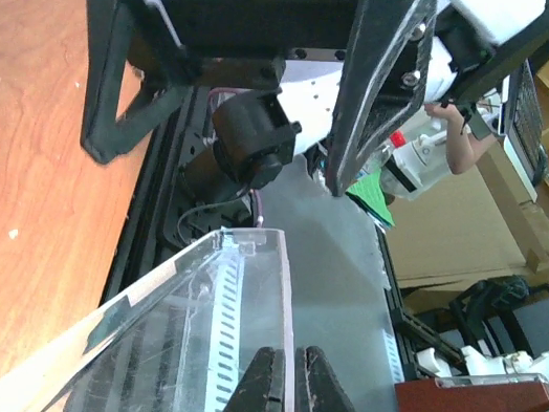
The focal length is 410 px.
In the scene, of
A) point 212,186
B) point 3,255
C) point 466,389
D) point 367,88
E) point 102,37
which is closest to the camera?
point 367,88

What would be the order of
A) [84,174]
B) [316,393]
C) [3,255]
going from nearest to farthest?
[316,393] < [3,255] < [84,174]

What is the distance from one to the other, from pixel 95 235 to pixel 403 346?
0.608 meters

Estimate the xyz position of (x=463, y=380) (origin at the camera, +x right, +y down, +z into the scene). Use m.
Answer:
(0.279, 0.256, 0.584)

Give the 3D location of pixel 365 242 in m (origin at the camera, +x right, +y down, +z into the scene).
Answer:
(0.193, 0.079, 0.869)

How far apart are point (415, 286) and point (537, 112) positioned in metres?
2.653

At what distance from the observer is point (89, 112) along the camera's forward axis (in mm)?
159

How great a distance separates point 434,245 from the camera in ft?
10.875

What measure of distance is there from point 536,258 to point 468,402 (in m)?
3.096

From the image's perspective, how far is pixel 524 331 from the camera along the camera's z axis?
282.6cm

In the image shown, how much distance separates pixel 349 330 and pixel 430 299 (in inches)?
110.76

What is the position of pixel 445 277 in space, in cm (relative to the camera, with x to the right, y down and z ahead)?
(136.7, 56.9, 321.3)

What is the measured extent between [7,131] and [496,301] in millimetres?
3095

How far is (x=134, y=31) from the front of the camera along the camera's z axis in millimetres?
181

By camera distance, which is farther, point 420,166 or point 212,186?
point 420,166

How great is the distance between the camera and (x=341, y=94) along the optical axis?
13.0cm

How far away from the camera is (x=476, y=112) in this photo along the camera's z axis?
80.8 cm

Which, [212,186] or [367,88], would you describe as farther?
[212,186]

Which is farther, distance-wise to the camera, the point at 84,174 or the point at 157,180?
the point at 157,180

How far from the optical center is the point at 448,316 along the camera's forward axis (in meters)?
2.929

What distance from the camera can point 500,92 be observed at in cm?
67.5

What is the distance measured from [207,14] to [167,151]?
32.5cm

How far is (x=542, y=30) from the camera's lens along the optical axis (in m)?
0.385
